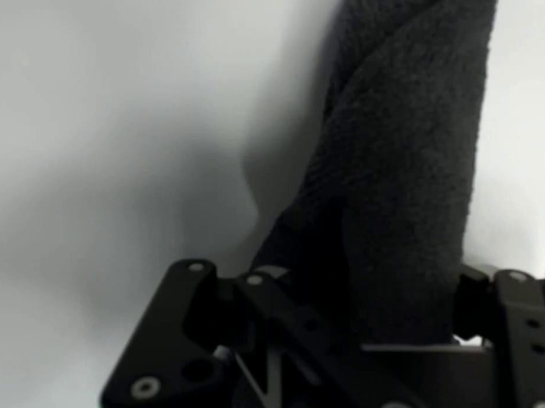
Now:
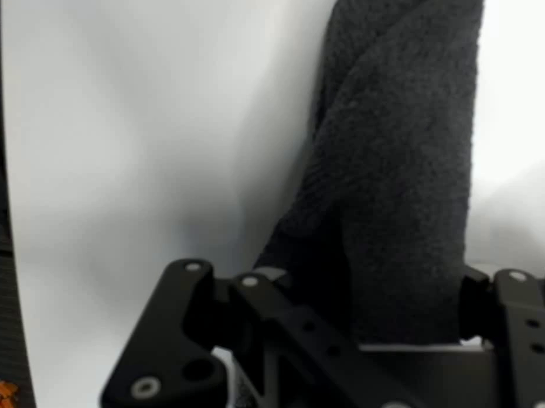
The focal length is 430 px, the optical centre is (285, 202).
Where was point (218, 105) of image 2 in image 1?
out of view
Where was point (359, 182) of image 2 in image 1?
moved
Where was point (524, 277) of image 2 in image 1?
on the gripper
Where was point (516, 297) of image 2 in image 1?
on the gripper
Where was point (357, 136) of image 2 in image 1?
moved
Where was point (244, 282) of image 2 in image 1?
on the gripper
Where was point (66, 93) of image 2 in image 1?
out of view
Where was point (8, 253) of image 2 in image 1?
out of view
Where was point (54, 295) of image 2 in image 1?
out of view
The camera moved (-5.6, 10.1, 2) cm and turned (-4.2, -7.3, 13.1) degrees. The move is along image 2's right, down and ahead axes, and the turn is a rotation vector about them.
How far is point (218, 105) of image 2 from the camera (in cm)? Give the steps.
In image 1: out of view, so can't triangulate
Depth by eye ≈ 16.9 cm
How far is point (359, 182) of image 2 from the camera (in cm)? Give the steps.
In image 1: it moved, so can't triangulate
Depth by eye ≈ 13.3 cm
